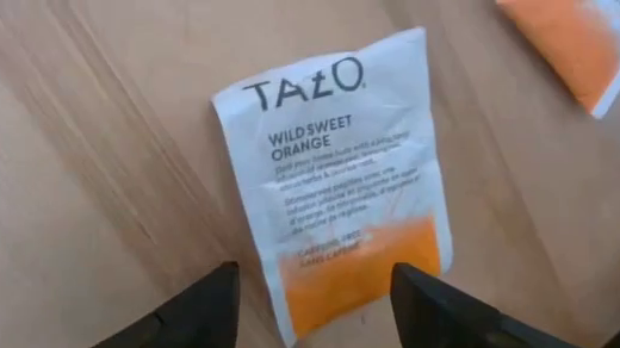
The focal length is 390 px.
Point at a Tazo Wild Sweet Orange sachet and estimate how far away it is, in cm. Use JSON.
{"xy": [338, 179], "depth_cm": 11.1}
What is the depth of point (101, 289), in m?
0.099
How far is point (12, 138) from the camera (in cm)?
9.1
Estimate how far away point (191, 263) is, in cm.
10.6
